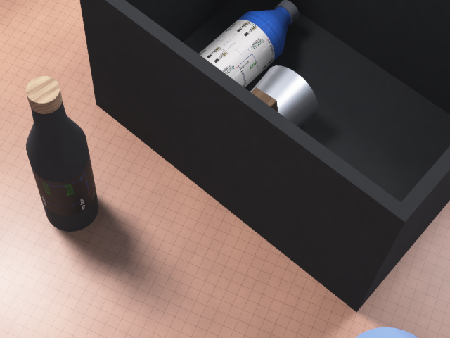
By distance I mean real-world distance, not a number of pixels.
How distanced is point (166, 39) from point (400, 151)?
0.353 metres

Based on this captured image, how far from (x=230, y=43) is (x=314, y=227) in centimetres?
27.2

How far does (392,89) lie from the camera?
1.034m

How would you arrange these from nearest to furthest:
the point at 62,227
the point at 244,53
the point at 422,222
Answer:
the point at 422,222 < the point at 62,227 < the point at 244,53

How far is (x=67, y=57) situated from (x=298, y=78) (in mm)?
304

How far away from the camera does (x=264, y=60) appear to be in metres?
0.992

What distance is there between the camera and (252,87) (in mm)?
1025

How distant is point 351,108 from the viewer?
3.335 feet

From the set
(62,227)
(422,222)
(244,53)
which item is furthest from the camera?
(244,53)

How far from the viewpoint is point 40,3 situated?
108.1 centimetres

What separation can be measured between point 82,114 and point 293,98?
26.0 cm

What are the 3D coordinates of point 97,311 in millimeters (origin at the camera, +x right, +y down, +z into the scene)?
(-136, 152, 872)

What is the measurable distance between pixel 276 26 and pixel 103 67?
22.4cm

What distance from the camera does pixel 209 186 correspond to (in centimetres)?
93.3

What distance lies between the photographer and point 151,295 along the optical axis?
88.4cm

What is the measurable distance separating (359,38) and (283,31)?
0.104 m

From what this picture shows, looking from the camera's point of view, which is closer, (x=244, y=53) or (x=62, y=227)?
(x=62, y=227)

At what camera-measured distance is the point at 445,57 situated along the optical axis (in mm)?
956

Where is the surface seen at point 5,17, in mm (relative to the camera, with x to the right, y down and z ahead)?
(-286, -197, 1066)

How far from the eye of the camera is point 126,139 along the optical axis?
3.221 ft

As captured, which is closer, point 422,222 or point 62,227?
point 422,222

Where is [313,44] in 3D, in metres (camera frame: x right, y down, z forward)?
(0.115, -0.162, 1.064)
